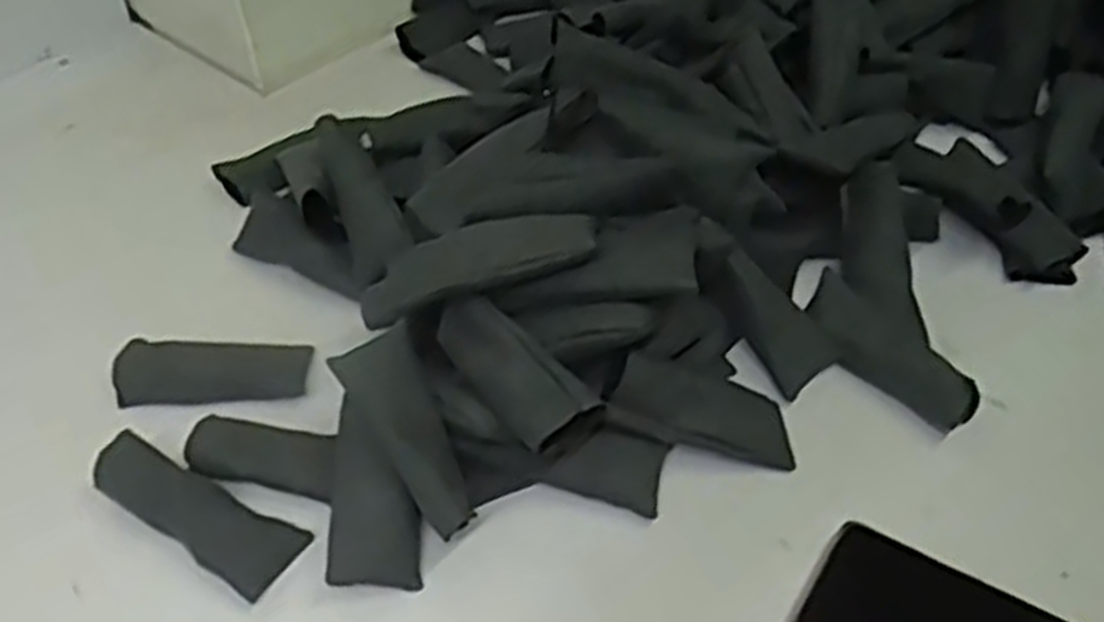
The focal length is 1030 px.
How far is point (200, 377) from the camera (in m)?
0.55
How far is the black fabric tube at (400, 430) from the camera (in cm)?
47.2
